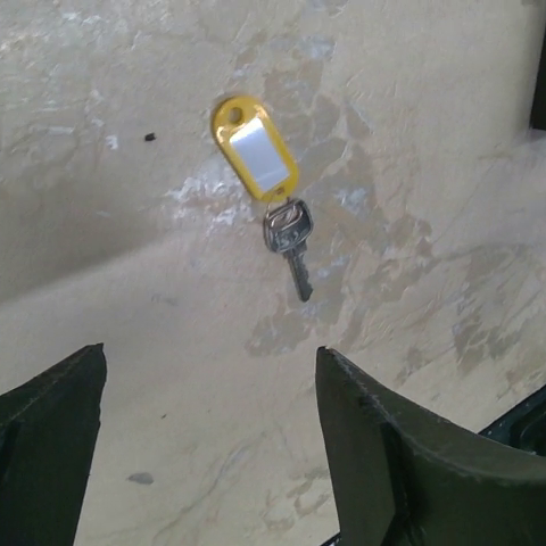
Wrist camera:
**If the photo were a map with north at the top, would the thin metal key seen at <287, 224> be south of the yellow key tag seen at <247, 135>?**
Yes

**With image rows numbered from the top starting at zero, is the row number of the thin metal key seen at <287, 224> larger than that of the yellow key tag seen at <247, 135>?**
Yes

